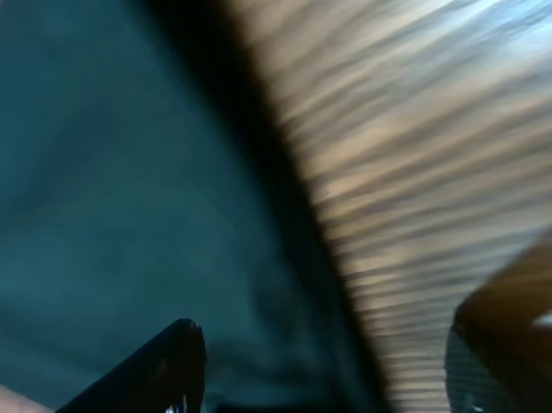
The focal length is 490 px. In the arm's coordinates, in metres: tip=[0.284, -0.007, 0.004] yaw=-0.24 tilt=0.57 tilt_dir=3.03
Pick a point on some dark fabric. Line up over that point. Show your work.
Dark fabric: pixel (71, 220)
Where the gripper would land: (363, 297)
Offset right in the picture ≈ -0.105 m
Offset up in the picture ≈ -0.015 m, ignoring height (the point only appears above the landing spot because of the viewpoint)
Picture right, in the arm's axes = (cos(yaw), sin(yaw)) = (cos(-0.24), sin(-0.24)) = (0.971, -0.238)
Picture up, in the arm's axes = (-sin(yaw), cos(yaw)) = (0.238, 0.971)
Move = offset right × picture right + offset up × picture up = -0.105 × (0.971, -0.238) + (-0.015) × (0.238, 0.971) = (-0.106, 0.010) m
Goal = tip + move = (0.284, -0.007) + (-0.106, 0.010) = (0.178, 0.003) m
Distance to move = √((-0.106)² + 0.010²) = 0.106 m
Lined up before moving (within 0.02 m)? 0.106 ≥ 0.02, so no
